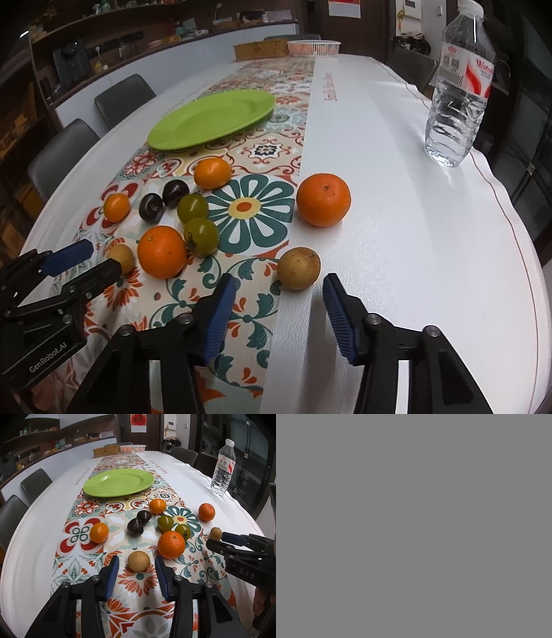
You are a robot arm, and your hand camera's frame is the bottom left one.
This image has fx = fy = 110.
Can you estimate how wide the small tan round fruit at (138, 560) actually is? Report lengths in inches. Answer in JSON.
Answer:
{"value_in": 1.1}
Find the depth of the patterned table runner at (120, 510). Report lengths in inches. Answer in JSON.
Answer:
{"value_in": 8.6}
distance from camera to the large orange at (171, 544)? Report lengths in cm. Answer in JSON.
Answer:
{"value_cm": 12.8}
